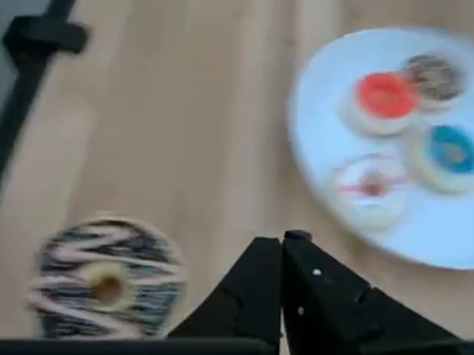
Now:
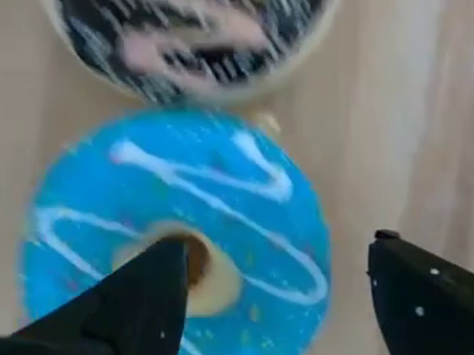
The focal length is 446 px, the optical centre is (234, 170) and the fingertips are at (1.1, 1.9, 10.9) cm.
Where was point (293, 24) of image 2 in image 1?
[156, 326]
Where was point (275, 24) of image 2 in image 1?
[145, 328]
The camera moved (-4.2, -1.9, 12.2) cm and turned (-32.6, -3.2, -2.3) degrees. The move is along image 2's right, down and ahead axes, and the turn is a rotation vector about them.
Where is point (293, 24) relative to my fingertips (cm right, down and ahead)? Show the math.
Same point in image 1: (156, 326)
Lens distortion: small
With the camera's turn undone = (156, 326) rotated by (32.6, 3.2, 2.3) degrees = (183, 62)
Shift in x = 183 - 293 = -110 px
Pixels from centre = 183 - 234 = -51 px
Depth = (focal length × move right - pixels from centre × move ahead) / shift = (446 × (-4.2) - (-51) × 12.2) / (-110) = (-1873.2 - (-622.2)) / (-110) = -1251 / (-110) = 11.4 cm
Right of the camera = (x - centre x) × depth / focal length = (293 - 234) × 11.4 / 446 = 1.5 cm
Down from the camera = (y - centre y) × depth / focal length = (24 - 170) × 11.4 / 446 = -3.7 cm
Offset = (right, down, depth) - fingertips = (1.5, -3.7, 11.4) - (1.1, 1.9, 10.9) = (0.4, -5.6, 0.5) cm
Between the fingers? no
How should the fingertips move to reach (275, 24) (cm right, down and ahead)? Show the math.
Same point in image 1: (145, 328)
Lens distortion: small
With the camera's turn undone = (145, 328) rotated by (32.6, 3.2, 2.3) degrees = (173, 63)
Shift in x = 173 - 275 = -102 px
Pixels from centre = 173 - 234 = -61 px
Depth = (focal length × move right - pixels from centre × move ahead) / shift = (446 × (-4.2) - (-61) × 12.2) / (-102) = (-1873.2 - (-744.2)) / (-102) = -1129 / (-102) = 11.1 cm
Right of the camera = (x - centre x) × depth / focal length = (275 - 234) × 11.1 / 446 = 1.0 cm
Down from the camera = (y - centre y) × depth / focal length = (24 - 170) × 11.1 / 446 = -3.6 cm
Offset = (right, down, depth) - fingertips = (1.0, -3.6, 11.1) - (1.1, 1.9, 10.9) = (-0.1, -5.5, 0.2) cm
Between the fingers? no
